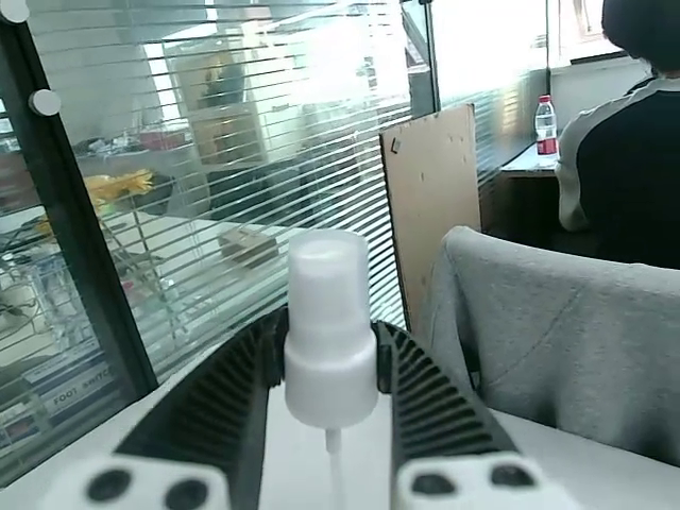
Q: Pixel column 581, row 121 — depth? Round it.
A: ~88 cm
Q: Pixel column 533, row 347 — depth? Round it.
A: ~53 cm
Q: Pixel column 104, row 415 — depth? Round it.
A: ~76 cm
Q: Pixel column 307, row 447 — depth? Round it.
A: ~58 cm
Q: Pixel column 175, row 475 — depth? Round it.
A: ~7 cm
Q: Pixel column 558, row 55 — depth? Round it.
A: ~196 cm
